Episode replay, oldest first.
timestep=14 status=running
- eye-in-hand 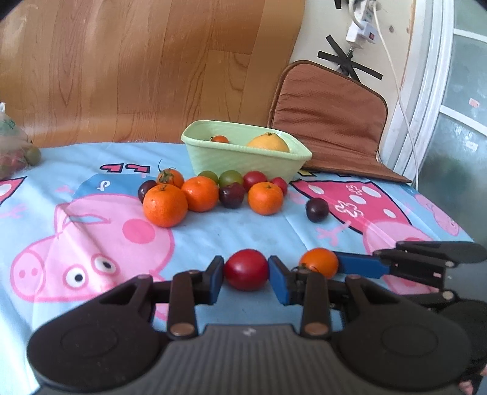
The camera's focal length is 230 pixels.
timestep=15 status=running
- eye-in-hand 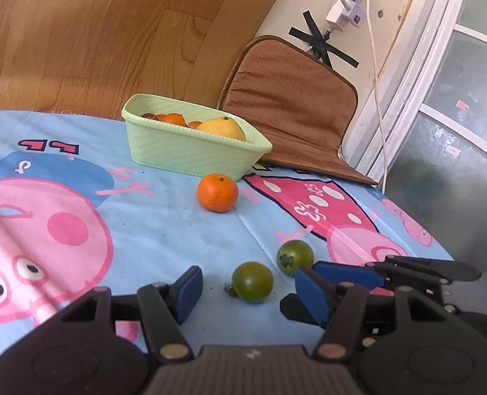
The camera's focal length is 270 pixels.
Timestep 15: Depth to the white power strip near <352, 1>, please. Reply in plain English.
I'd say 0.427 m.
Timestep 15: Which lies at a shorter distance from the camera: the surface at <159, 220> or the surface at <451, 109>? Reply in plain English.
The surface at <159, 220> is nearer.
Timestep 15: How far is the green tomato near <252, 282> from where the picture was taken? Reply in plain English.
Looks like 0.158 m.
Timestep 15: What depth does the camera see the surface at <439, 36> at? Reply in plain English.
About 0.483 m from the camera.
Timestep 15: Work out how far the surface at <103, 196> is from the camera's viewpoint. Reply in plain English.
Estimated at 0.204 m.
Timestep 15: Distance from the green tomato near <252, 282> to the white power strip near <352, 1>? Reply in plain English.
Around 0.599 m, point to point.
